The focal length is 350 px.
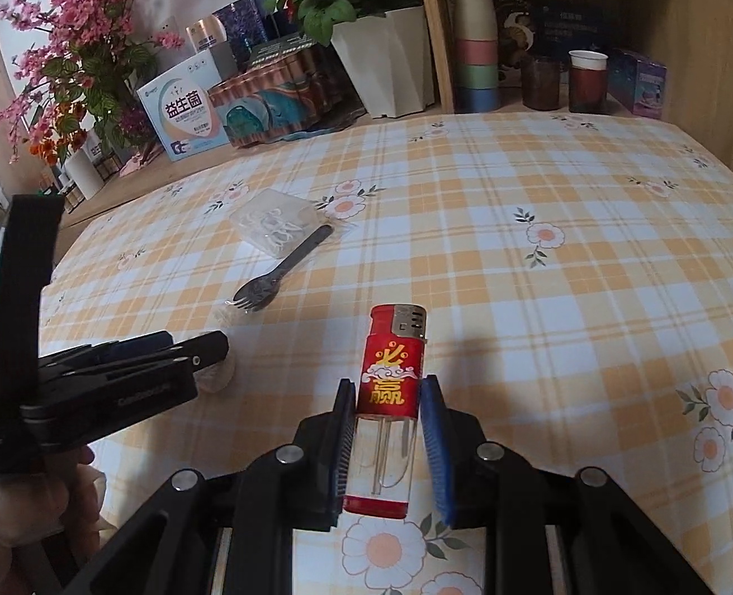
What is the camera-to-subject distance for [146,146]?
0.915 m

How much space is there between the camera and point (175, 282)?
30.6 centimetres

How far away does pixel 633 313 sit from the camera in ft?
0.556

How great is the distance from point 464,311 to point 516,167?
0.190 m

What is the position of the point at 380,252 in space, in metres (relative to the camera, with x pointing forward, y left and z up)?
(0.258, -0.010, 0.034)

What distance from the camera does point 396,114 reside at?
0.523 meters

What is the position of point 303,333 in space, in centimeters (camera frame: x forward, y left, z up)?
(22.3, 4.1, -2.4)

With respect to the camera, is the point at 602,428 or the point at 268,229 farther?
the point at 268,229

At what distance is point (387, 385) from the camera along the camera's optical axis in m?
0.123

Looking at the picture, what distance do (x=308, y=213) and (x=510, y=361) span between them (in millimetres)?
201

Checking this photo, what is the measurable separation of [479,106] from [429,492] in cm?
54.4

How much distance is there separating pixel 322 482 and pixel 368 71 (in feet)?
1.842

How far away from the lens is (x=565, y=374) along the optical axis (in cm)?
16.0

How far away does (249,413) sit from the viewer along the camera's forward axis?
0.191m

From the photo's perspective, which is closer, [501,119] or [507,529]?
[507,529]

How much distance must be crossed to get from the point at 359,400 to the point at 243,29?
834mm

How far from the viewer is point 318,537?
135mm

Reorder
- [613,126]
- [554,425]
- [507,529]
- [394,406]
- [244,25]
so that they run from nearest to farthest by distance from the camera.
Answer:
[507,529]
[394,406]
[554,425]
[613,126]
[244,25]

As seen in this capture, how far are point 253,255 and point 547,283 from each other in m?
0.240

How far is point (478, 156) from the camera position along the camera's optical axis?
1.083ft

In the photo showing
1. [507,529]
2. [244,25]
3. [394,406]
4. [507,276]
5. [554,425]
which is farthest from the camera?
[244,25]

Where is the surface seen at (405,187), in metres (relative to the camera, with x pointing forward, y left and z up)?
(0.313, -0.036, 0.104)
